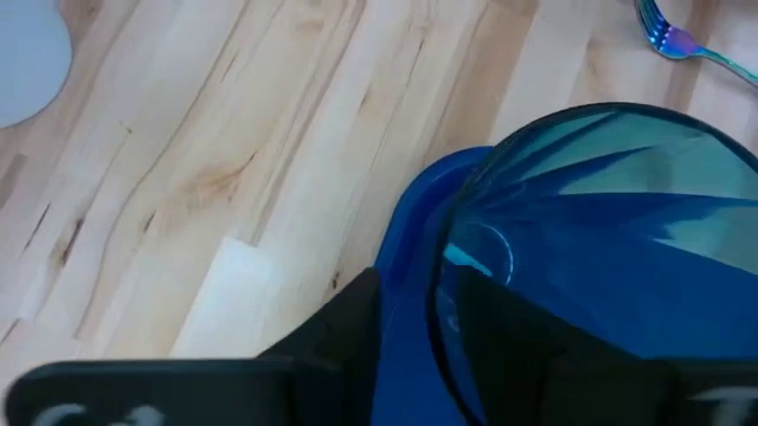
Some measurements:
[request] How far forward until the jaws are level with the white plant pot at pixel (36, 40), in inches? Round it. Return JSON.
[reply] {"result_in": 5}
[request] How far forward until the jaws are level with the handle at pixel (712, 55), in inches? Round it. Return JSON.
[reply] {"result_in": 8}
[request] What is the lateral distance, with direction, from the gripper tips to the handle at pixel (712, 55), in inches? Round it. Return JSON. Count right as positive.
[reply] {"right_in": 9}
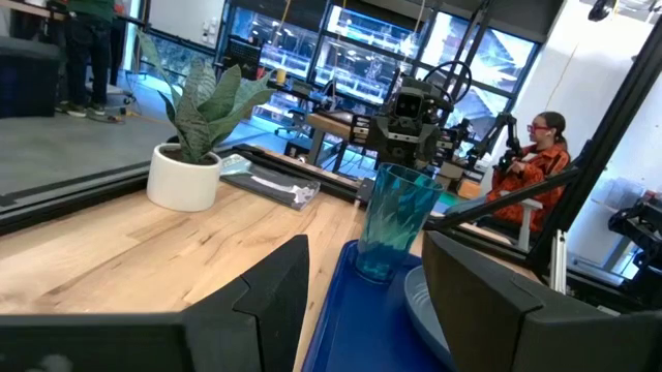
[request] How far forward until the jaws are level with the potted plant at pixel (212, 104), in inches? Round it. Return JSON.
[reply] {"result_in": 15}
[request] How far forward until the jaws are level with the white plant pot at pixel (182, 184), in inches? Round it. Return JSON.
[reply] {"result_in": 14}
[request] What is the lateral distance, with direction, from the gripper tips to the potted plant at pixel (212, 104), in inches? Round it. Return JSON. Positive means right.
[reply] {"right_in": -7}
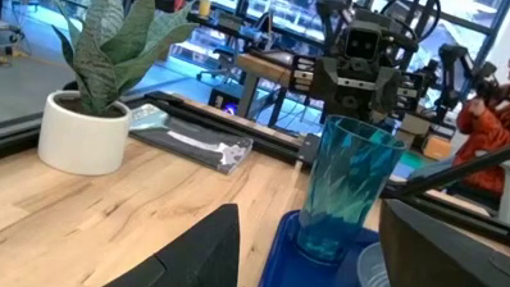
[request] How far forward until the jaws are level with the potted plant at pixel (110, 51), in inches? Round it. Return JSON.
[reply] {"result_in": 15}
[request] How far forward until the jaws are level with the white plant pot at pixel (82, 141), in inches? Round it. Return JSON.
[reply] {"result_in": 14}
[request] What is the lateral distance, with direction, from the gripper tips to the white plant pot at pixel (82, 141), in inches? Round it. Return JSON. Positive means right.
[reply] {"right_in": -9}
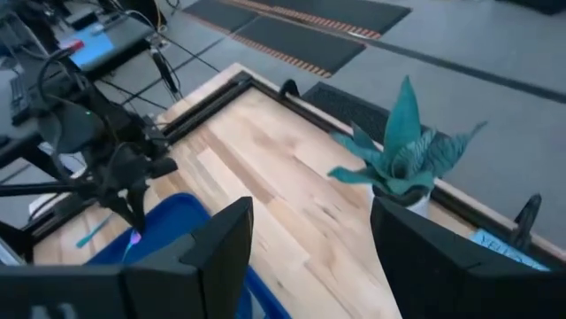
[request] How far forward until the jaws are level with the potted plant at pixel (417, 158), in inches? Round it. Return JSON.
[reply] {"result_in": 11}
[request] What is the lateral distance, with direction, from the gripper tips to the potted plant at pixel (417, 158), in inches? Round it. Return JSON. Use signs: + is right.
[reply] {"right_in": 7}
